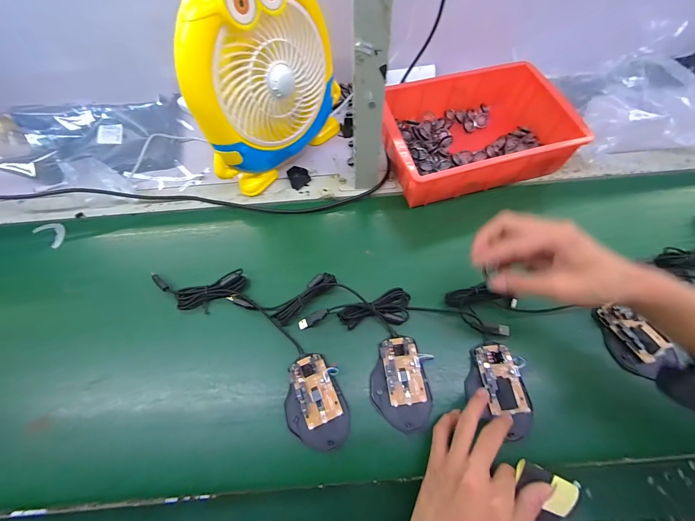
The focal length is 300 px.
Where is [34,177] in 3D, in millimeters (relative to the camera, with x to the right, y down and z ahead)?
(-550, -146, 520)

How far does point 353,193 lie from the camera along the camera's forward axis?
0.514 meters

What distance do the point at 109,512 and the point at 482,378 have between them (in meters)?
0.463

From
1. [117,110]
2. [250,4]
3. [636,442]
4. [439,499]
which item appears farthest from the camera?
[117,110]

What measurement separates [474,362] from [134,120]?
2.495ft

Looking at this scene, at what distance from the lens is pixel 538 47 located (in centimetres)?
151.1

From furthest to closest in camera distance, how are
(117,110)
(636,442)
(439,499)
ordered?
(117,110), (636,442), (439,499)

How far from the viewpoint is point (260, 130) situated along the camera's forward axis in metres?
0.440

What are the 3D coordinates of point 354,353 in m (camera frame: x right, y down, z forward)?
(0.009, 0.124, 0.395)

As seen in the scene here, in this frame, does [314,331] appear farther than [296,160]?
No

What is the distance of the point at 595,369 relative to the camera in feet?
1.338

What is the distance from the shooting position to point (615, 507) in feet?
1.038

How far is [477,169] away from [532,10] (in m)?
1.631

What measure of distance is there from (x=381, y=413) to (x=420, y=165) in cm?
37.8

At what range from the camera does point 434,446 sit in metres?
0.313

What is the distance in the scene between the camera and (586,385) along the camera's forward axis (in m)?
0.421

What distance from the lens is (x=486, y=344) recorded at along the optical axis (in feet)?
1.278

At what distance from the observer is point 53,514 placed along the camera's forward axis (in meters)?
0.337

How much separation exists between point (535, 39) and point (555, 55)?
0.137m

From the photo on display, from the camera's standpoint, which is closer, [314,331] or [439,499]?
[439,499]

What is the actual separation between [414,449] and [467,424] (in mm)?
76

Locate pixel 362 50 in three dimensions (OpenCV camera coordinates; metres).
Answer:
(0.015, -0.221, 0.310)

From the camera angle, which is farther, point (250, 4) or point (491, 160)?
point (491, 160)
